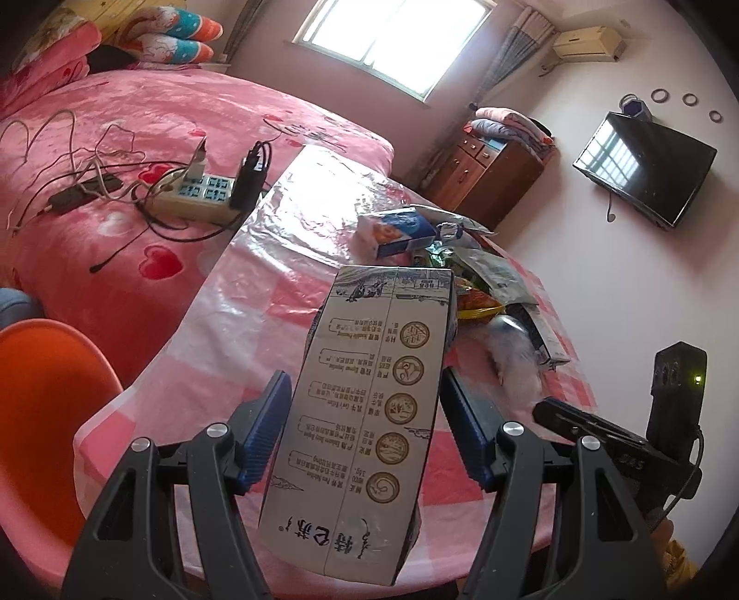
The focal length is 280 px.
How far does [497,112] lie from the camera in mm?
1339

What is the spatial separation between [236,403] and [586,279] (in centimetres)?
123.1

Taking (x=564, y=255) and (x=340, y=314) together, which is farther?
(x=564, y=255)

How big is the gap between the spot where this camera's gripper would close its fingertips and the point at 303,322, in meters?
0.07

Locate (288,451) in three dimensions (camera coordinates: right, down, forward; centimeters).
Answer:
(-2.8, 5.4, 9.0)

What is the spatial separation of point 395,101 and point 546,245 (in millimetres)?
1880

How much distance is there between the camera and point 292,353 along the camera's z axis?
6.59 inches

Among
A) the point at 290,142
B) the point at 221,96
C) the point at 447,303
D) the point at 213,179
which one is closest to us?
the point at 447,303

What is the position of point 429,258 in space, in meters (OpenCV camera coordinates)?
(0.072, -0.049, 0.310)

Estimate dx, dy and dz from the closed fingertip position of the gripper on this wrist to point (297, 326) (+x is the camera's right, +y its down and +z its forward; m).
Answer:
(-0.045, -0.019, 0.053)

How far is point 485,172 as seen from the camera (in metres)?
1.46

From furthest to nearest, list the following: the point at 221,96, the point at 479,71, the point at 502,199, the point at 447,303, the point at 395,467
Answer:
the point at 479,71
the point at 502,199
the point at 221,96
the point at 447,303
the point at 395,467

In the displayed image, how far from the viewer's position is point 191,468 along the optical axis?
0.183 ft

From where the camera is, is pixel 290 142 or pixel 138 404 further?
pixel 290 142

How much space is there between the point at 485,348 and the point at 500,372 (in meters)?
0.04

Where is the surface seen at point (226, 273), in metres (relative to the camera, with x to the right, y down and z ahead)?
(-0.097, -0.020, 0.180)

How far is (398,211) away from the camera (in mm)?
309

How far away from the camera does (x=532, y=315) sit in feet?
1.06

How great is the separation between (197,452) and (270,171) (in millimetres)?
566

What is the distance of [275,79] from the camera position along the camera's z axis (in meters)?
1.94

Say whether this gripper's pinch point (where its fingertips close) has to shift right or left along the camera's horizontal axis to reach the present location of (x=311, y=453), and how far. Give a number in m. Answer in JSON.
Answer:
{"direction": "left", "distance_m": 0.018}

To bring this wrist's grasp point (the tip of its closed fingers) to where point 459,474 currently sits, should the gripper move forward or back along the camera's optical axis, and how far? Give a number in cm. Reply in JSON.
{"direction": "forward", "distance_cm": 3.1}

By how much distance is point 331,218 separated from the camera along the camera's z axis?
0.30 meters

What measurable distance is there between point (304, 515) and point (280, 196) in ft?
0.95

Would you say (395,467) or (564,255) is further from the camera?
(564,255)

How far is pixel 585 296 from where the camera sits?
86.9 centimetres

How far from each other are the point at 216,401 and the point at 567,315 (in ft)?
3.94
